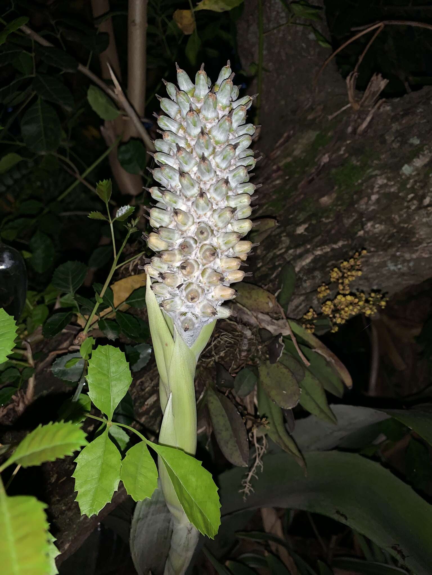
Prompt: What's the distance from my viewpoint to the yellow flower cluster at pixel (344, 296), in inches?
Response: 13.8 in

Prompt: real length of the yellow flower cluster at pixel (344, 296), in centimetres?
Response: 6.5 cm

